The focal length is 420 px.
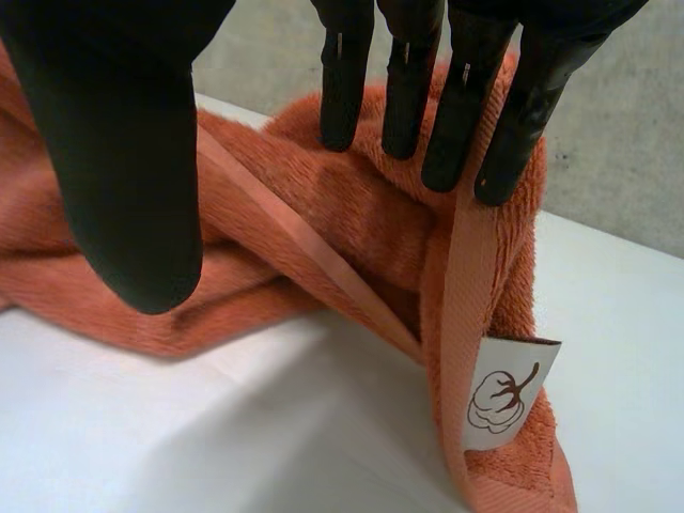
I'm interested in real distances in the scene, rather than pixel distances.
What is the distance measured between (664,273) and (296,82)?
615 mm

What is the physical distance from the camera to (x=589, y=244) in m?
0.535

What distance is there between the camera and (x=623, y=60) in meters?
0.509

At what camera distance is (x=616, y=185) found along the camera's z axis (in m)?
0.549

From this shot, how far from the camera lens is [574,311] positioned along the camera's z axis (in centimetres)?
42.0

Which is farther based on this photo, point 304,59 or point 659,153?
point 304,59

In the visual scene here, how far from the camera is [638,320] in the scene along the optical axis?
422 millimetres

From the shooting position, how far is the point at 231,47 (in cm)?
78.9

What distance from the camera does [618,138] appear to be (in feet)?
1.751

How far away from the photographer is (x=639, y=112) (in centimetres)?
51.6

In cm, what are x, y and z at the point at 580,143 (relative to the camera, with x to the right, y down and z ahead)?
(32.3, -14.5, 55.6)

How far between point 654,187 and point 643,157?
0.041m

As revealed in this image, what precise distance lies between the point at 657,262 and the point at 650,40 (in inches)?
10.47

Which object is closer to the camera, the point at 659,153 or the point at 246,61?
the point at 659,153

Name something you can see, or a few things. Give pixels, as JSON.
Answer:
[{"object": "towel", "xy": [352, 215]}, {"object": "white label", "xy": [507, 390]}]

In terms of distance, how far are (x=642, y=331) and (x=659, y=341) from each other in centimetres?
1.6

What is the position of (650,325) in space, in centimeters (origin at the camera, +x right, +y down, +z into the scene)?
(31.3, 7.3, 41.8)
